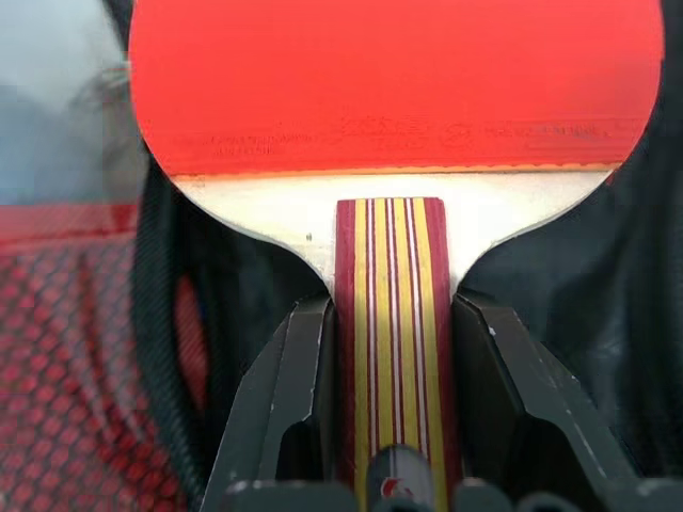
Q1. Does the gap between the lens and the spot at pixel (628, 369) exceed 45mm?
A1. yes

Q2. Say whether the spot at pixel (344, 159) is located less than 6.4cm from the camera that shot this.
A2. no

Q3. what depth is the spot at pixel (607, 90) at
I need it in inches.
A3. approx. 4.2in

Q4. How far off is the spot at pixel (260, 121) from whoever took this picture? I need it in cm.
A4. approx. 10.8cm

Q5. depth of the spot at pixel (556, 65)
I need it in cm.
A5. approx. 10.7cm

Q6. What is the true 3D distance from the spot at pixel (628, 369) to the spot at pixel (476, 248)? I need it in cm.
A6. approx. 5.6cm

